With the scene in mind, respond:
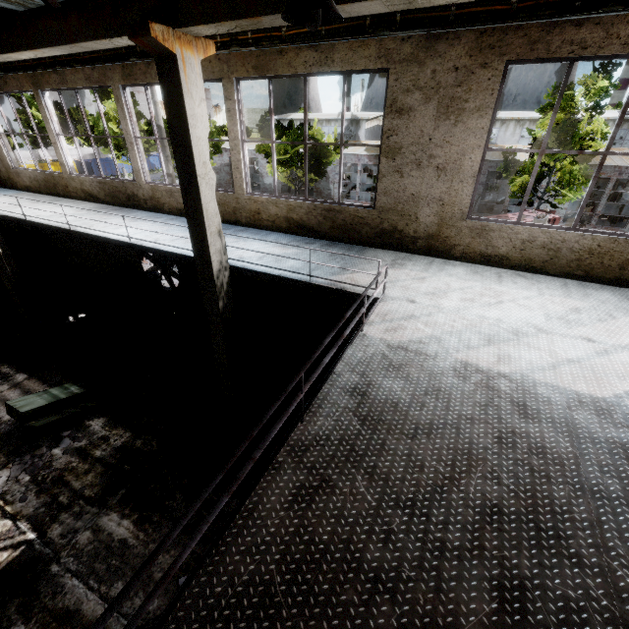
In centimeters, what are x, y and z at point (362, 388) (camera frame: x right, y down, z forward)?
(55, 86, 362)

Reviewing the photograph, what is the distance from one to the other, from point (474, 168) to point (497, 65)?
1.60 meters

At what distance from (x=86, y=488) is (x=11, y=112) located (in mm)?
93773

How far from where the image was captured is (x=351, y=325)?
402 centimetres

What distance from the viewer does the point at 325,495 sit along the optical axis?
8.44 ft

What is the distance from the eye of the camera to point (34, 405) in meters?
7.61

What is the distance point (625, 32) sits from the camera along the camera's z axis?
4586mm

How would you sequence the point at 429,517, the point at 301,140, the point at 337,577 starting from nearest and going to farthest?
the point at 337,577 < the point at 429,517 < the point at 301,140

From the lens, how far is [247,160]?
336 inches

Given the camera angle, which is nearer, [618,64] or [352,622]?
[352,622]

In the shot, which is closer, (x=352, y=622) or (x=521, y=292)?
(x=352, y=622)

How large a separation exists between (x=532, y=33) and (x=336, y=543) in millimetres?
7464

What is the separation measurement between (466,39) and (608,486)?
22.0 ft

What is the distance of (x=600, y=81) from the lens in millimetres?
15359

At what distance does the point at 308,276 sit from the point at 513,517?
4.81 meters

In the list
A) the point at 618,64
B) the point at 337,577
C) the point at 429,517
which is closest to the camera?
the point at 337,577

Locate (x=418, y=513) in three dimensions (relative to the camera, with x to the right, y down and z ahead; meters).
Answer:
(0.81, 1.56, 2.46)

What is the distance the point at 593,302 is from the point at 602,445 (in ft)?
11.7

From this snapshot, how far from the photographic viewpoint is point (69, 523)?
610cm

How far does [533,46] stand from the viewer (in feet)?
16.6

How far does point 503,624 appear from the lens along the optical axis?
1915mm

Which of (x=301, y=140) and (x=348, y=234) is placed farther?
(x=301, y=140)

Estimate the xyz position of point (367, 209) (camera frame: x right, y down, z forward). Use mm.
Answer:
(1246, -2480, 7453)
